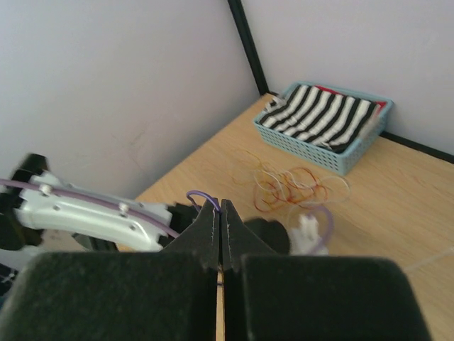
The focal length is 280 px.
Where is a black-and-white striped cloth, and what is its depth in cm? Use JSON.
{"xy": [319, 116], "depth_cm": 73.9}
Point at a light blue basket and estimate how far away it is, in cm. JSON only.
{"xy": [342, 163], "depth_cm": 61.6}
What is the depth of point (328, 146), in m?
0.635
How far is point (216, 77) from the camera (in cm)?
91.8
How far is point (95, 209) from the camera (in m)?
0.337
